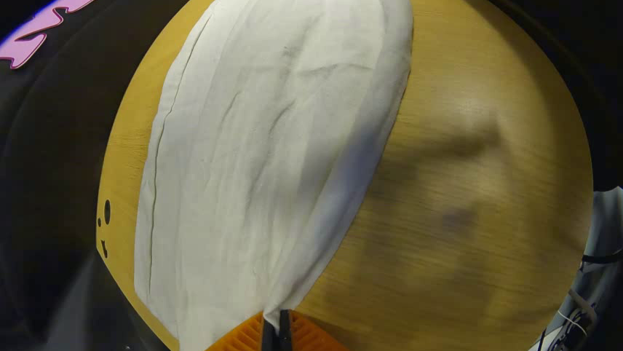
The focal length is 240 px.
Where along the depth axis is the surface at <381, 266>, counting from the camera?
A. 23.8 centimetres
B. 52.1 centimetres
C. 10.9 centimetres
C
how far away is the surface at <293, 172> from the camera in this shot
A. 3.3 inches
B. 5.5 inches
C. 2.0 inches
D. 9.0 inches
B
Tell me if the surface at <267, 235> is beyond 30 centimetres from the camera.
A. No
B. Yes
A
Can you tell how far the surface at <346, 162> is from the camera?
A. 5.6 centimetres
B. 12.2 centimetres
B
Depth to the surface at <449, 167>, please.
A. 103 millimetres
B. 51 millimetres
A
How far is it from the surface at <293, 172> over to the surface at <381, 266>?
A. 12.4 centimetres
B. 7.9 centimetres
B
